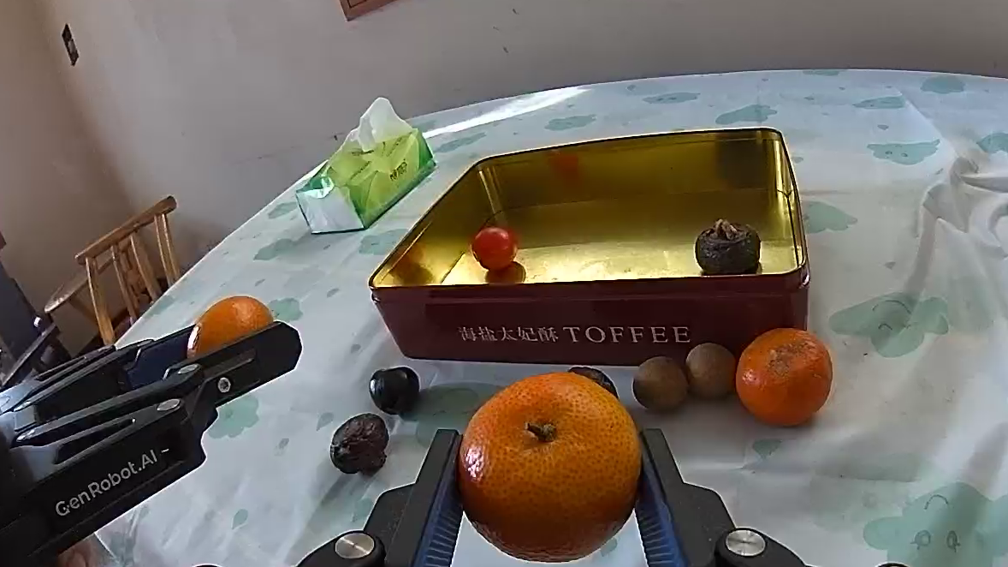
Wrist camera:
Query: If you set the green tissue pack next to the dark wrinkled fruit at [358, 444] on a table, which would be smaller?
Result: The dark wrinkled fruit.
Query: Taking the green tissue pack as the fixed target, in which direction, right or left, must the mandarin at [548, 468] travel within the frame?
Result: Left.
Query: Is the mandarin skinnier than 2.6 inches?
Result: Yes.
